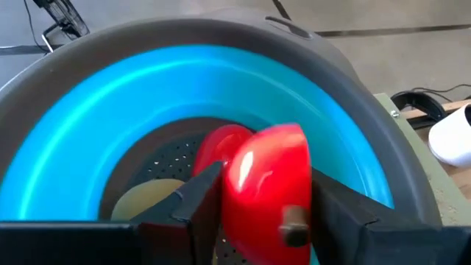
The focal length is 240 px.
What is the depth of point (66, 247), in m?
0.035
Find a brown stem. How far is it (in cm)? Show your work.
Location: (296, 227)
Edges: (294, 205), (294, 246)
Size in the image = 246 − 205 = 41 px
Physical size ≈ 1.2 cm
Depth = focal length × physical size / size in the image = 240 × 1.2 / 41 = 7.0 cm
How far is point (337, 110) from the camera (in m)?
0.152
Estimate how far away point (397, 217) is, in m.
0.060
